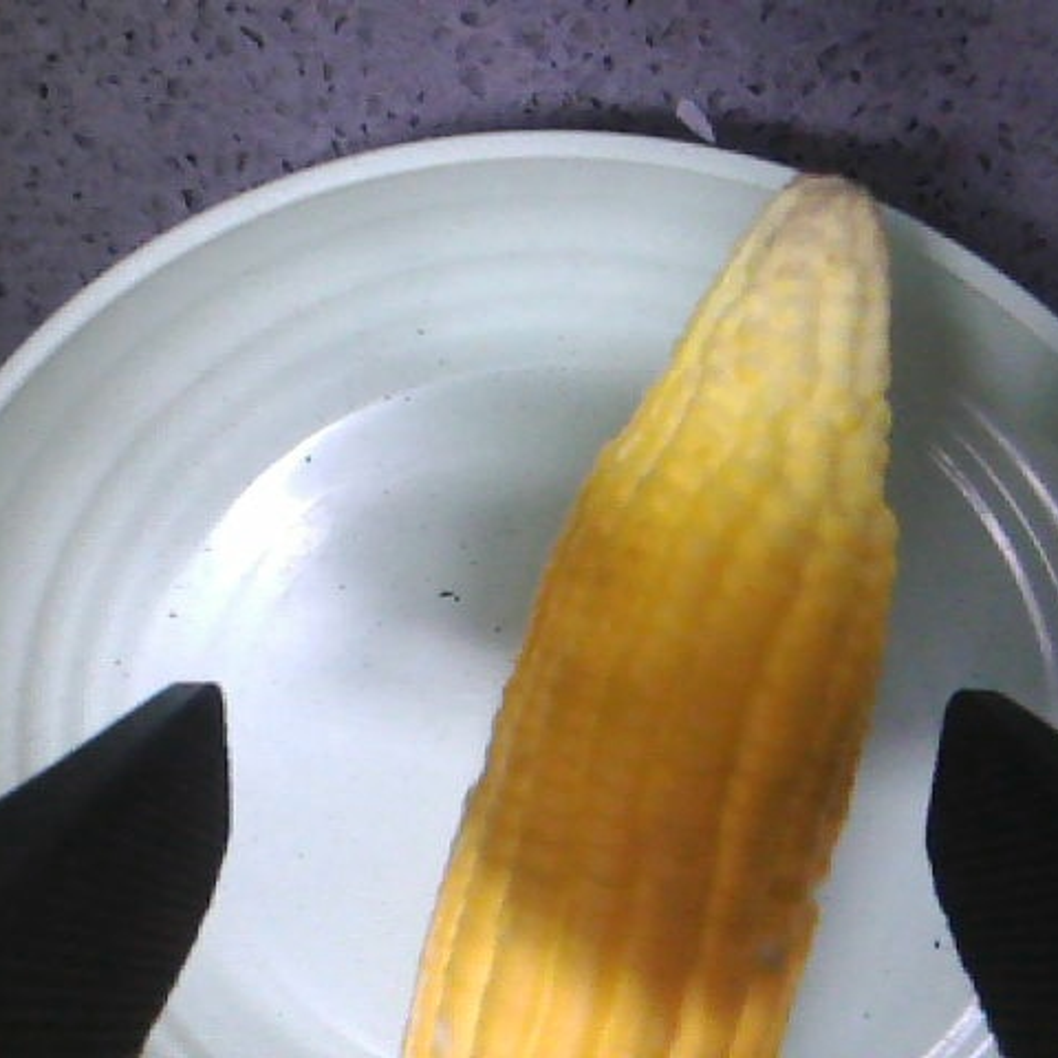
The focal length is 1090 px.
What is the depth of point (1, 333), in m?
0.176
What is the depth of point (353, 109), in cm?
16.5
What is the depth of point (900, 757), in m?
0.179
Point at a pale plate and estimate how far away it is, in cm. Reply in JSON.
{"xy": [276, 468], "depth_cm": 16.9}
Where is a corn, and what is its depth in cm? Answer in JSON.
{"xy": [660, 799], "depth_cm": 11.5}
